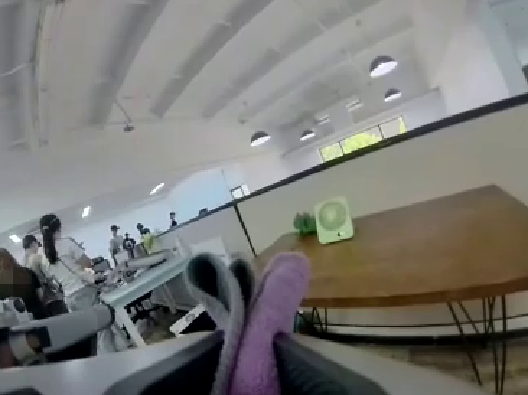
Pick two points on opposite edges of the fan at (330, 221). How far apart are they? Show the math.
Actual span ≈ 13.4 cm
Edge pixels: (316, 224), (351, 217)
Span in pixels = sqrt((351 - 316)^2 + (224 - 217)^2) = 36 px
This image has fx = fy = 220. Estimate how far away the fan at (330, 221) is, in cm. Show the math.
Depth = focal length * actual span / span in pixels = 220 * 13.4 / 36 = 81.9 cm
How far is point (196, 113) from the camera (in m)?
5.039
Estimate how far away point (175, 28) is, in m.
2.492
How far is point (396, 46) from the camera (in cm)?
377.0
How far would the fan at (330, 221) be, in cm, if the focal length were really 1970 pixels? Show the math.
Depth = focal length * actual span / span in pixels = 1970 * 13.4 / 36 = 733.3 cm
